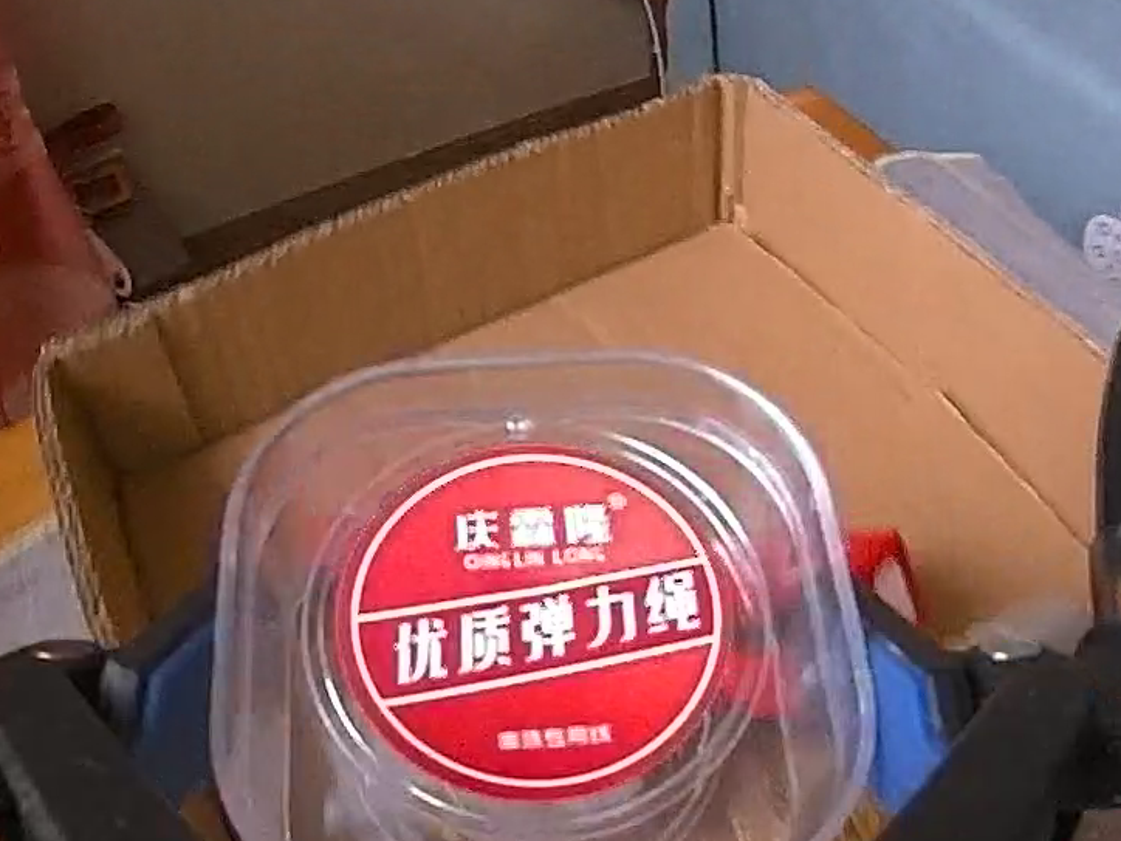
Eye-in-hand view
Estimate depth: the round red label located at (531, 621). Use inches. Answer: Its depth is about 5.0 inches.
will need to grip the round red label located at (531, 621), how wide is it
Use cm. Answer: About 4.2 centimetres, judging by the image.
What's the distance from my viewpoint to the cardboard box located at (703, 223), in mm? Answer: Close to 398 millimetres.
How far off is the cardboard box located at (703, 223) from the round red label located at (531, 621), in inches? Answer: It comes to 11.2 inches.
